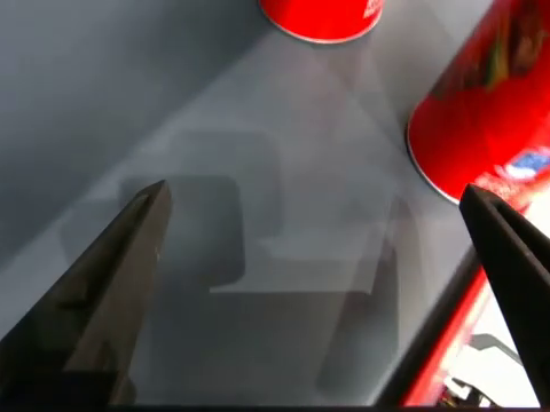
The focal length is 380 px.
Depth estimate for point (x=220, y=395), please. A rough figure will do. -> About 13 cm.
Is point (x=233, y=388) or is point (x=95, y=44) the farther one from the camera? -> Point (x=95, y=44).
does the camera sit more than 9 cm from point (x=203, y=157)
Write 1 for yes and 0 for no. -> 1
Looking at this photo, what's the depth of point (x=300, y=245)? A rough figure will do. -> About 15 cm.
